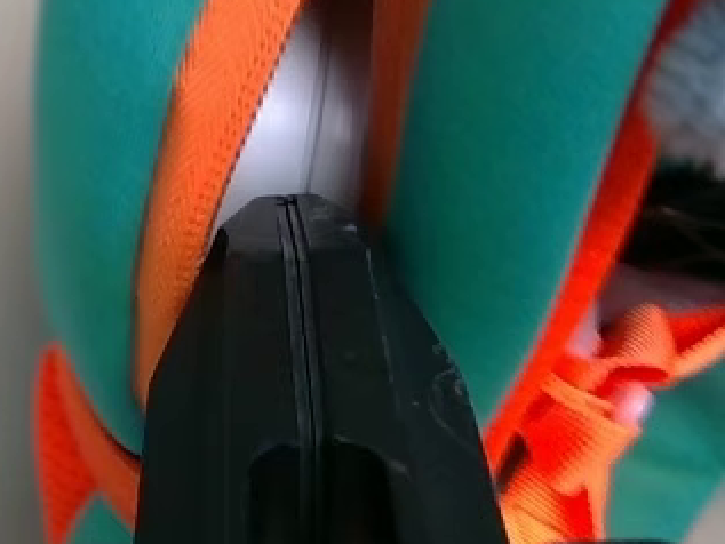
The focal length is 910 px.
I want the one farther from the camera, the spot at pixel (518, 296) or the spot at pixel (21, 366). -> spot at pixel (21, 366)
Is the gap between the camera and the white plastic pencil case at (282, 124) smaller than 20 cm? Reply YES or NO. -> YES
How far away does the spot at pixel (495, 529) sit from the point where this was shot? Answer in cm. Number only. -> 7.3
